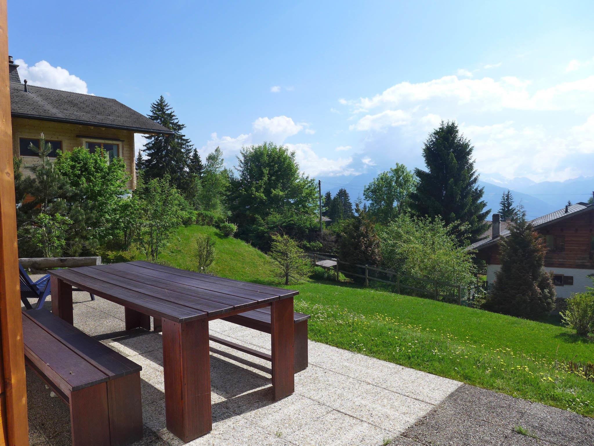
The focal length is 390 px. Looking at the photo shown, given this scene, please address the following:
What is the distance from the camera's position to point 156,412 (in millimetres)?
3199

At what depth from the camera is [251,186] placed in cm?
3703

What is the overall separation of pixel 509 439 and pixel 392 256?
17.5 m

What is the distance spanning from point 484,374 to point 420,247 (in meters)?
14.7

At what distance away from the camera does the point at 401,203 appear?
53719 millimetres

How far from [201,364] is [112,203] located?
11722mm

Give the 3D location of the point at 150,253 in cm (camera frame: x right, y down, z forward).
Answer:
(-569, 120, 1520)

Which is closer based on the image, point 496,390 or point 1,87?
point 1,87

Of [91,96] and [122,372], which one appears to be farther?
[91,96]

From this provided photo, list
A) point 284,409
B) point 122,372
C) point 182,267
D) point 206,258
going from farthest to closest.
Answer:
point 182,267 > point 206,258 > point 284,409 > point 122,372

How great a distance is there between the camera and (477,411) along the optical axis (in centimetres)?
324

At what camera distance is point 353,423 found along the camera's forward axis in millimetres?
3049

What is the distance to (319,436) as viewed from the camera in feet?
9.36

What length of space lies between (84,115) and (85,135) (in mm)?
944

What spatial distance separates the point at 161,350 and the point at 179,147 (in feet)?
115

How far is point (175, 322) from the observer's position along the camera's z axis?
2648mm

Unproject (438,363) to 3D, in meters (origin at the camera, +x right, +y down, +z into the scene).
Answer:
(1.57, 1.56, 4.36)

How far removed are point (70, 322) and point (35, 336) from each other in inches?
54.7

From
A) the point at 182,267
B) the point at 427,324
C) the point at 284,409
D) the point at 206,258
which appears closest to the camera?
the point at 284,409

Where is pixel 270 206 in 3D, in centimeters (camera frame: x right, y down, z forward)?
(-249, -152, 3628)

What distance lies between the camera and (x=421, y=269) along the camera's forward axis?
1783cm

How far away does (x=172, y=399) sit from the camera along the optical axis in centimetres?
281

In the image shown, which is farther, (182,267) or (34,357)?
(182,267)
